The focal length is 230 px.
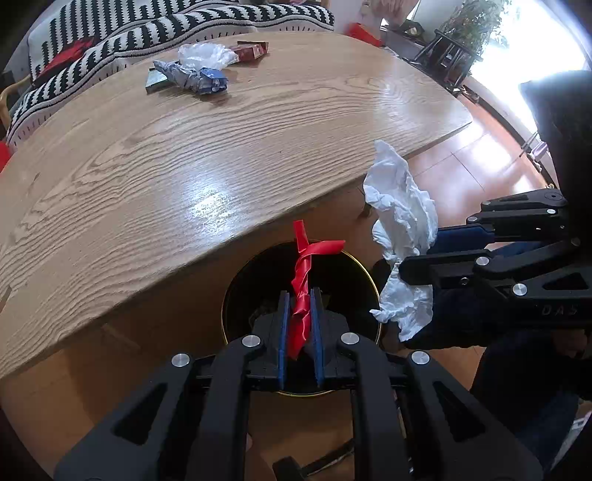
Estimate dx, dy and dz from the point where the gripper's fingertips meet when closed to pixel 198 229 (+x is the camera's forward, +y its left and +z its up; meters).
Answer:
(0.021, 0.070, 0.043)

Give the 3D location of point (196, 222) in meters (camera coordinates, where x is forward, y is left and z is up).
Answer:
(0.153, 0.072, 0.013)

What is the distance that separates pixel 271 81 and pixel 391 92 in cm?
20.4

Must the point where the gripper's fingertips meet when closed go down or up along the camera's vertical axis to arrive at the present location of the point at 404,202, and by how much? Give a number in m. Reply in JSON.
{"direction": "up", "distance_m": 0.057}

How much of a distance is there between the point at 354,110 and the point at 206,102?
183 mm

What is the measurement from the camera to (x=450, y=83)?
105.9cm

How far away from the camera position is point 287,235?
634 millimetres

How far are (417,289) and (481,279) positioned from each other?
40 mm

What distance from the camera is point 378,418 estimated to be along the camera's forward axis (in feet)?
0.140

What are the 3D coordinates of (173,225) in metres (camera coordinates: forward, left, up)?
(0.149, 0.090, 0.011)

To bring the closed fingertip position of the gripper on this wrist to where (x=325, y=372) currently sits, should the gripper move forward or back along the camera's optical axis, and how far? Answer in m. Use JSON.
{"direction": "back", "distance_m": 0.063}

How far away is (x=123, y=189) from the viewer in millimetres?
156

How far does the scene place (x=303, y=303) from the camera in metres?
0.120

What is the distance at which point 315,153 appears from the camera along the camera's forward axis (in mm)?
199

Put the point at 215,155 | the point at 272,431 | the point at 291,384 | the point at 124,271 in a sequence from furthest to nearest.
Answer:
the point at 272,431 > the point at 291,384 > the point at 215,155 > the point at 124,271

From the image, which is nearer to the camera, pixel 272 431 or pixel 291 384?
pixel 291 384

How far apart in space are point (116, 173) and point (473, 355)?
1.039m

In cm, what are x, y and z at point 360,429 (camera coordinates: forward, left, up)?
(4.3, -1.7, -5.0)

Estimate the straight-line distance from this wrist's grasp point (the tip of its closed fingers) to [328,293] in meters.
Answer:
0.362

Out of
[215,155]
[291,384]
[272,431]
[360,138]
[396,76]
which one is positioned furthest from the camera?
[272,431]

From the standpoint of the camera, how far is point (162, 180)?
16.5 centimetres

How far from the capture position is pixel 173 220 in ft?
0.496

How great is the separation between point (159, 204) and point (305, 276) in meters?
0.126

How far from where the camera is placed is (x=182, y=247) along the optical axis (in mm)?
144

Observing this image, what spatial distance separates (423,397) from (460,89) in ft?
6.138

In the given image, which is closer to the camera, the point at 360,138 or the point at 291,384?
the point at 360,138
